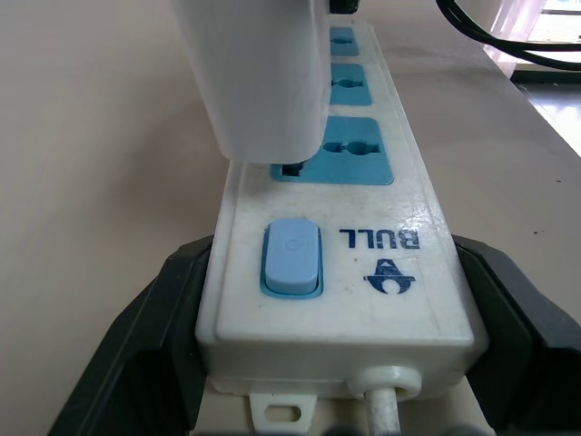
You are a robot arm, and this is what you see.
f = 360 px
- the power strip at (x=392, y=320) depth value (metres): 0.07
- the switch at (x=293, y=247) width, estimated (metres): 0.01
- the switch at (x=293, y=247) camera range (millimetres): 76
